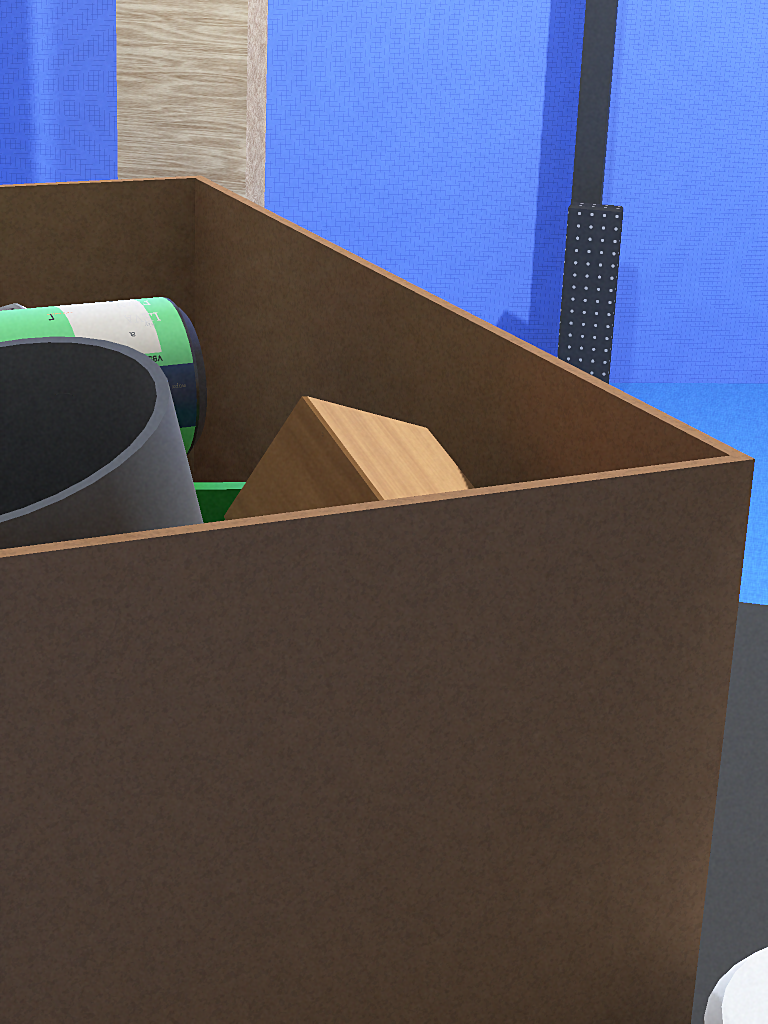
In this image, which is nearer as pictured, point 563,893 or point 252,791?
point 252,791

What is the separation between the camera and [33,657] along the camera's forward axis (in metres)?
0.39

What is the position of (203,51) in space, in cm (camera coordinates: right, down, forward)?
(-26.4, -67.4, 274.9)

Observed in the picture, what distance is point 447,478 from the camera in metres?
0.52

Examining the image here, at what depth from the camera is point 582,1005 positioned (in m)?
0.49

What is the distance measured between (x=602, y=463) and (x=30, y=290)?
0.33 meters

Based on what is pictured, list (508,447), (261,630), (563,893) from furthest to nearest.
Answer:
(508,447), (563,893), (261,630)

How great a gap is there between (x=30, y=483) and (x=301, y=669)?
11.1cm

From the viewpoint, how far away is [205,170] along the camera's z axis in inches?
110.58

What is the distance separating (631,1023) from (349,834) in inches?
4.50

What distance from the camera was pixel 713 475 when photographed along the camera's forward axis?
1.475 feet

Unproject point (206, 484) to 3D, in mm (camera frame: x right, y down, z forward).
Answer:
(-55, -8, 579)

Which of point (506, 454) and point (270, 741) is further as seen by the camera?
point (506, 454)

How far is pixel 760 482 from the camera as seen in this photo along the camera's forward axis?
3.01 m

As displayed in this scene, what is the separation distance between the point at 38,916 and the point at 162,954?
33 millimetres

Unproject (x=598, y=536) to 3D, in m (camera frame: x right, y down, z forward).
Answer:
(0.050, 0.006, 0.441)

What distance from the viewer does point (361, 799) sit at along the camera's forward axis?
0.44 meters

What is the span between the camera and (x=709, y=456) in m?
0.46

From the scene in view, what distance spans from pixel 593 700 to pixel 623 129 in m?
3.01

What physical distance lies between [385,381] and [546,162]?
2803 mm

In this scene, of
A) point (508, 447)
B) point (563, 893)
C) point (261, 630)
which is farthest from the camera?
point (508, 447)

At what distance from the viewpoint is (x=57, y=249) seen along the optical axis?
75.2cm
